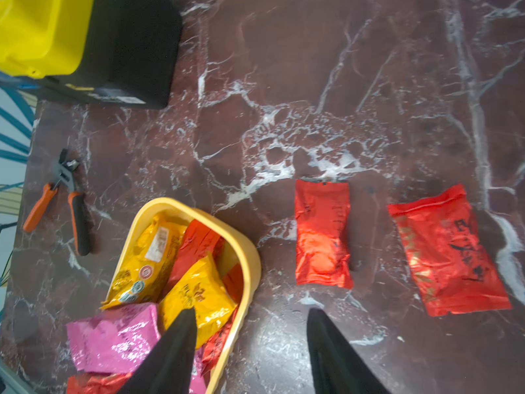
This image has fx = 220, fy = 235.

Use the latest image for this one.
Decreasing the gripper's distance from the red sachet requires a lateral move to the right.
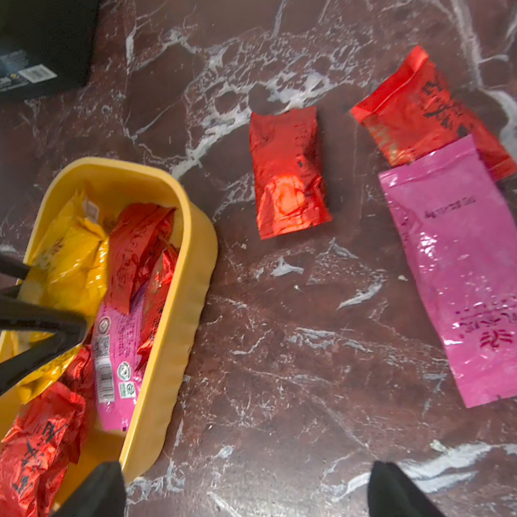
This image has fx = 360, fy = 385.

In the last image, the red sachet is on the right.
